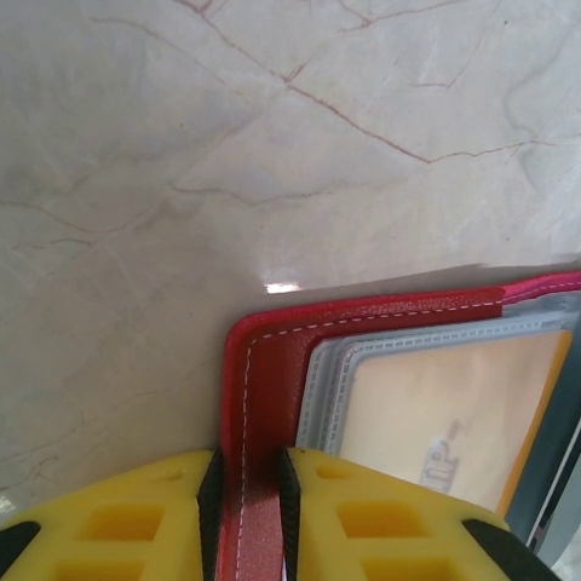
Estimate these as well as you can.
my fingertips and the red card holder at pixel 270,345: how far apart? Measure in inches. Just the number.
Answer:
1.2
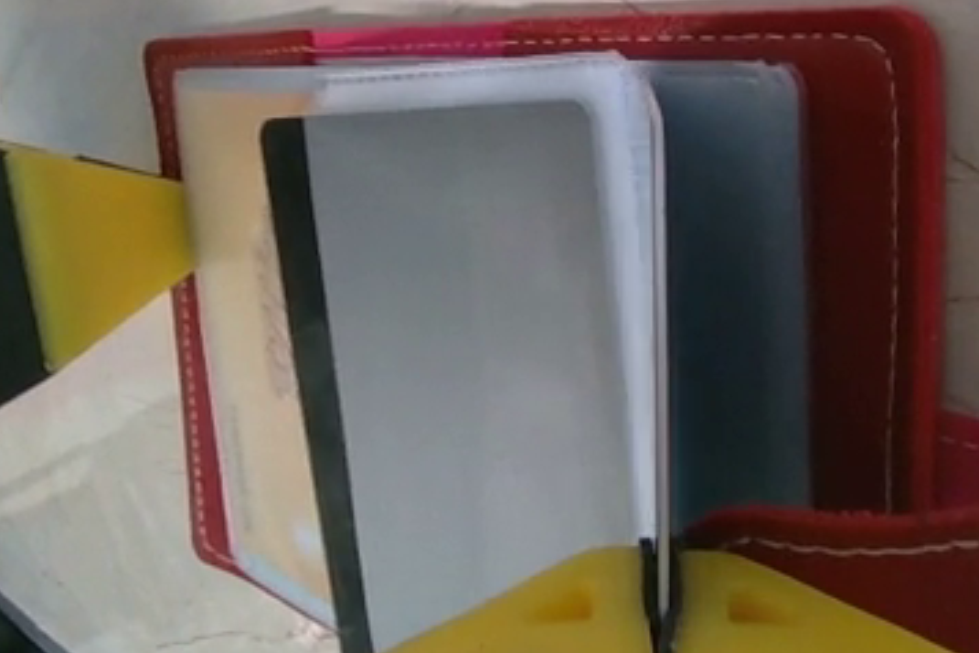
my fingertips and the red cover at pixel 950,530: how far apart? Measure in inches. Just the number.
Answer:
1.0
